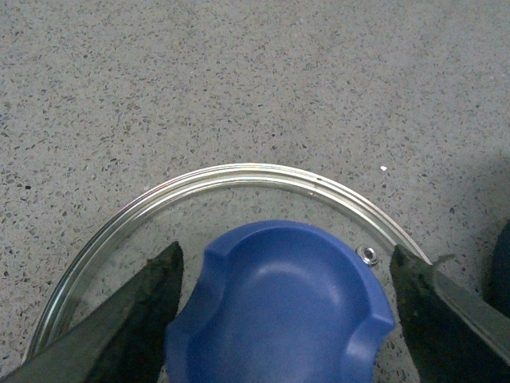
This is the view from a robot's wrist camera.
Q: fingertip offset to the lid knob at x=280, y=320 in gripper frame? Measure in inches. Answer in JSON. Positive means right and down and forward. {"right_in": -0.1, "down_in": 0.3, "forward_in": -0.7}
